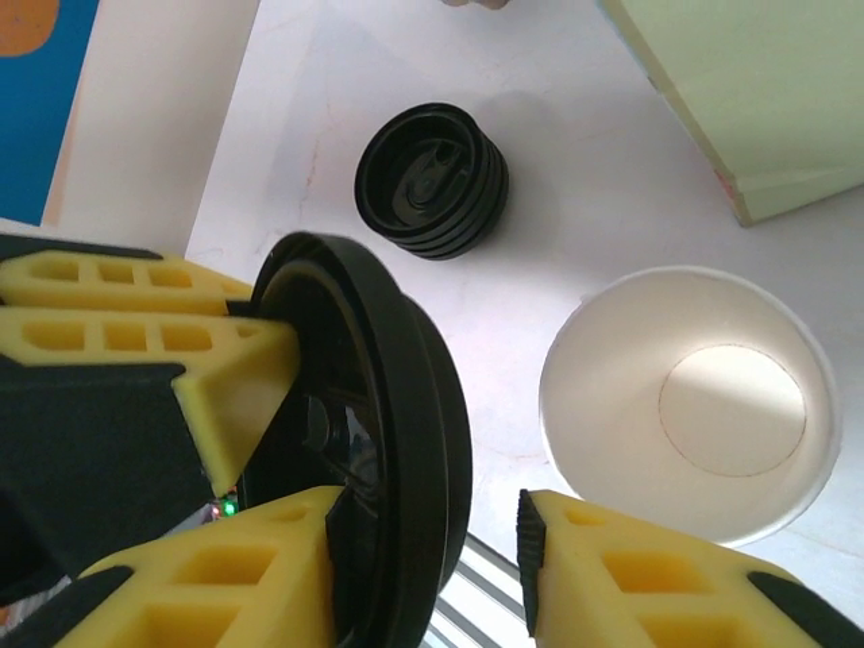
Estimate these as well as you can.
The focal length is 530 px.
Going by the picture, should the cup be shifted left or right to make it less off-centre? Left
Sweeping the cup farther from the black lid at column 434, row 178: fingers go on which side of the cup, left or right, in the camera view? Left
